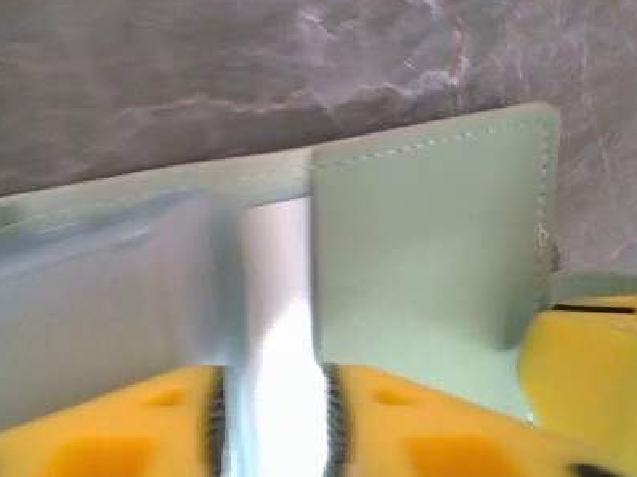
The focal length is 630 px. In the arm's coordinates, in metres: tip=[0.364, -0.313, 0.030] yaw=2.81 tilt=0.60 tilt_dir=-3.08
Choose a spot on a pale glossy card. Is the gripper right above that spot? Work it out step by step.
Pale glossy card: pixel (271, 254)
Going straight down, the gripper lands at: (237, 358)
Offset right in the image ≈ 0.008 m
Offset up in the image ≈ 0.017 m
Image right, in the arm's axes = (cos(yaw), sin(yaw)) = (cos(2.81), sin(2.81)) = (-0.946, 0.326)
Image up, in the arm's axes = (-sin(yaw), cos(yaw)) = (-0.326, -0.946)
Move = offset right × image right + offset up × image up = 0.008 × (-0.946, 0.326) + 0.017 × (-0.326, -0.946) = (-0.013, -0.013) m
New position = tip + move = (0.364, -0.313) + (-0.013, -0.013) = (0.351, -0.326) m
Distance to move = √((-0.013)² + (-0.013)²) = 0.018 m
Lined up (within 0.02 m)? 0.018 < 0.02, so yes
